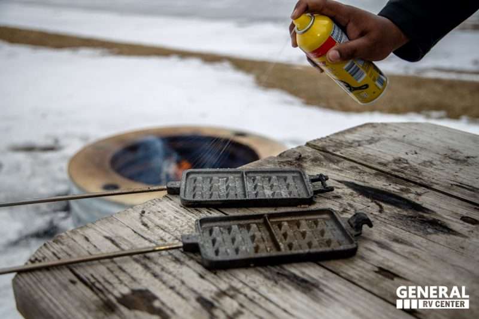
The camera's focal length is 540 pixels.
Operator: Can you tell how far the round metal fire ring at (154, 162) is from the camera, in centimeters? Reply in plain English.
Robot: The z-distance from the camera to the round metal fire ring at (154, 162) is 226.0 centimeters.
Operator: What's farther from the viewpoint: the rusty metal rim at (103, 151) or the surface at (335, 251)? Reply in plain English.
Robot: Between the rusty metal rim at (103, 151) and the surface at (335, 251), the one lying at greater depth is the rusty metal rim at (103, 151).
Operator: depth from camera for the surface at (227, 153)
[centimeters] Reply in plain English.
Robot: Seen from the camera, the surface at (227, 153) lies at a depth of 221.6 centimeters.
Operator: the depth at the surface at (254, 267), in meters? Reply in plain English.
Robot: The distance from the camera to the surface at (254, 267) is 1.022 meters.
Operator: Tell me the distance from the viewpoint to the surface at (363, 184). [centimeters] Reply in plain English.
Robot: The surface at (363, 184) has a depth from the camera of 125.0 centimeters.
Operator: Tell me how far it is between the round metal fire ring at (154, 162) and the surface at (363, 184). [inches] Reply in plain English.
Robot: Straight-line distance, the round metal fire ring at (154, 162) to the surface at (363, 184): 47.1 inches.
